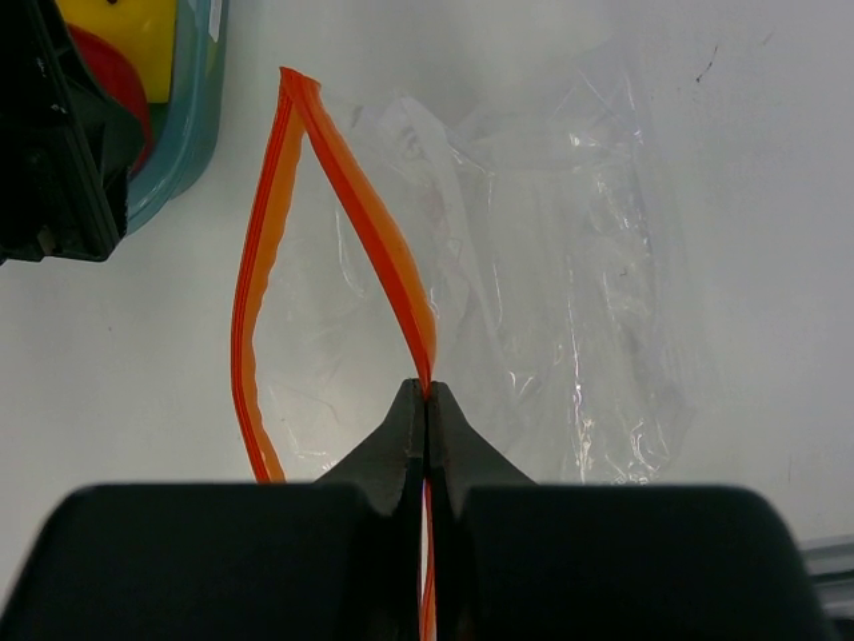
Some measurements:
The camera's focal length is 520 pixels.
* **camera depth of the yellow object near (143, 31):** 10 inches
